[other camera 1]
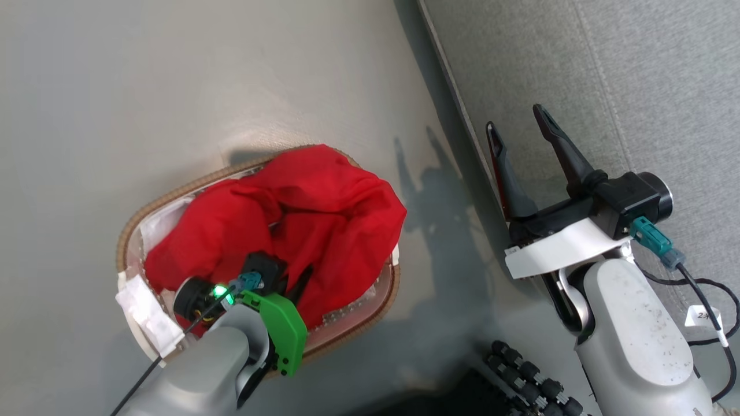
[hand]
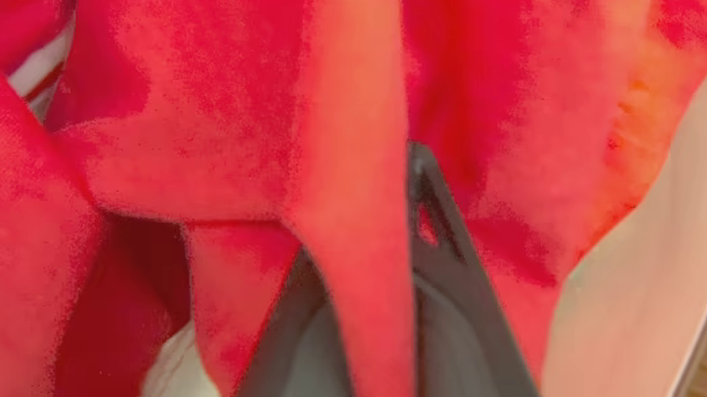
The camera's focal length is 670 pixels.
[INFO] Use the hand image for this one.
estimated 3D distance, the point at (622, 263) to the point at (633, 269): 0.4 centimetres.
